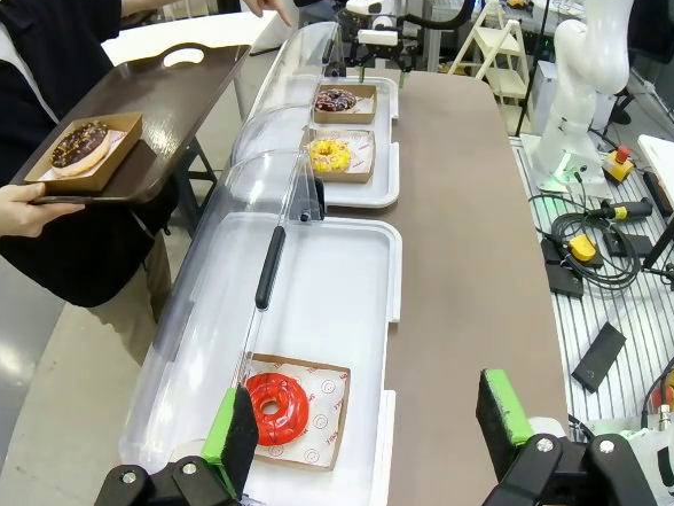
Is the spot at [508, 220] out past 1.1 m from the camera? no
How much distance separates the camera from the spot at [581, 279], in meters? Estimated at 0.767 m.
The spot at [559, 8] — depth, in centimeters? The spot at [559, 8] sits about 171.9 cm away.
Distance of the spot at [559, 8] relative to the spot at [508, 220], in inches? About 72.6 in apart.
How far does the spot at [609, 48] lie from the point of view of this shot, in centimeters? I'd estimate 64.8 cm.
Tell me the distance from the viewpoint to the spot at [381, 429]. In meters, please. It's roughly 0.457 m from the lens.
